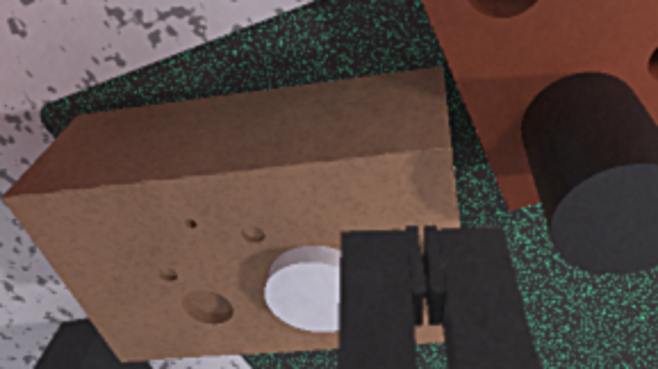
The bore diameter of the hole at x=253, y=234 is 0.01 m.
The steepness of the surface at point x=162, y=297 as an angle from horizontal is 0°.
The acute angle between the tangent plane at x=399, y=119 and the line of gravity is 0°.
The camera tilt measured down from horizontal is 51°.
